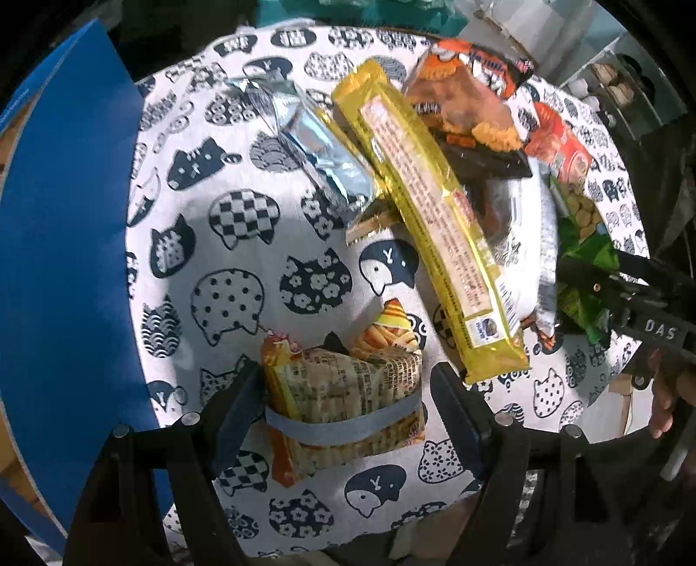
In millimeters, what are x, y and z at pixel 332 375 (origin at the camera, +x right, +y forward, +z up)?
(-5, 94, -30)

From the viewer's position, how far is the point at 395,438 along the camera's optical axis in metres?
0.101

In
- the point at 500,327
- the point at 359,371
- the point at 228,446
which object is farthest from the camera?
the point at 500,327

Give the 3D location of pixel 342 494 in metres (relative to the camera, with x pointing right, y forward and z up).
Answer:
(-0.002, 0.125, -0.119)

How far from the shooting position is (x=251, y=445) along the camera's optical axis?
120mm

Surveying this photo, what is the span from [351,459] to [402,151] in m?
0.151

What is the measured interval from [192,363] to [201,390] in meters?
0.015

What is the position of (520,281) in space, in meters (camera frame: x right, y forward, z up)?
(0.106, 0.137, 0.007)

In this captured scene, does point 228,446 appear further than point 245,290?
No

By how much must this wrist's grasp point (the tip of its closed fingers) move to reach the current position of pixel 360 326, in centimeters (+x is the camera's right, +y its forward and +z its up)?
(0.8, 2.1, 1.6)

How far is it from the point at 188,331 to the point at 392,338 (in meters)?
0.106

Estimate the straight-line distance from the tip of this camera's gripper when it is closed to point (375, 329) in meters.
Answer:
0.023

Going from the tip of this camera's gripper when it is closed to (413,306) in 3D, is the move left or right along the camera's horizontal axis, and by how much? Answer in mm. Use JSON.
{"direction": "right", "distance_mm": 42}

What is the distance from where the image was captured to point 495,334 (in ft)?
0.407

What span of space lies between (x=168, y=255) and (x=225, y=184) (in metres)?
0.051

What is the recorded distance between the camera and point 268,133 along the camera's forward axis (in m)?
0.145

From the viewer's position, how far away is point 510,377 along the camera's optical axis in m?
0.162

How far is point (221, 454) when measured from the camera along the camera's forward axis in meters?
0.064

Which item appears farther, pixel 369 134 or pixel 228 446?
pixel 369 134

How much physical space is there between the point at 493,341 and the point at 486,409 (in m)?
0.060

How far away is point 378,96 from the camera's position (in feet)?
0.414

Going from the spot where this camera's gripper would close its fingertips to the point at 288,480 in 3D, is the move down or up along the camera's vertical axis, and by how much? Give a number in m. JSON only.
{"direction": "down", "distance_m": 0.051}

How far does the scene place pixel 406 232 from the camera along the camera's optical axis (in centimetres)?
16.6

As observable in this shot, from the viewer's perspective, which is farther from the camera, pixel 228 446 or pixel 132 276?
pixel 132 276

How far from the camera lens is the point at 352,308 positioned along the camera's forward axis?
151mm

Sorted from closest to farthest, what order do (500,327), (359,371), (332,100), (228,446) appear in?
(228,446) < (359,371) < (500,327) < (332,100)

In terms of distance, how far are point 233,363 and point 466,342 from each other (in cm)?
12.3
